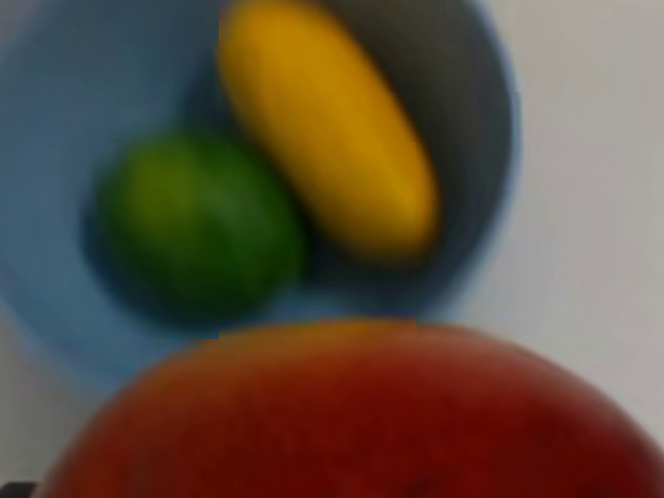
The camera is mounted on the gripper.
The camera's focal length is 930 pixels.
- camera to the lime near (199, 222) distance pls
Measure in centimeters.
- Estimated at 34 centimeters.
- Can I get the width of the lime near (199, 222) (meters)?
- 0.07 meters
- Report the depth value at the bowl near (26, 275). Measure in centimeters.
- 35 centimeters, roughly.
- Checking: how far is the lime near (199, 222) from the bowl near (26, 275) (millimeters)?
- About 68 millimeters.
